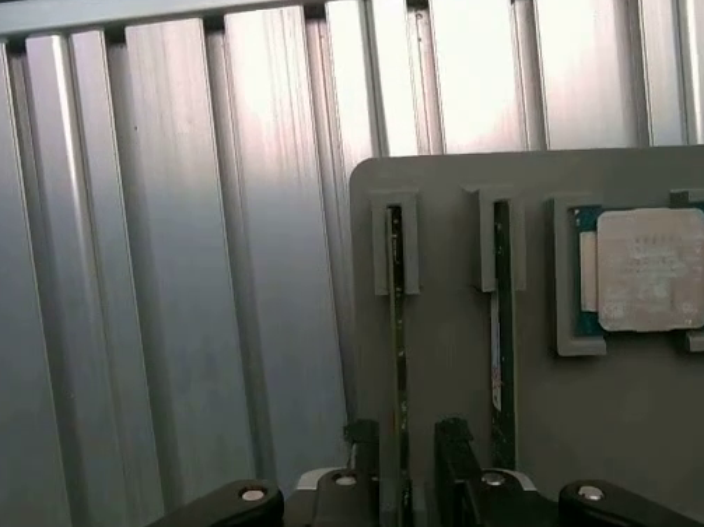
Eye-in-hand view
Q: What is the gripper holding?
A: Nothing, its jaws are open
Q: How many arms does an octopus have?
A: Eight
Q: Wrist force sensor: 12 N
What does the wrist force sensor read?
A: 12 N
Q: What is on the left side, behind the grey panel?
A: It is a ridged, silvery metal sheet.
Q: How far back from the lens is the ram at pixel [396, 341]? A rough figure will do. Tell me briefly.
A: About 19 centimeters from the camera.
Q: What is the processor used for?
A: Running a computer's calculations
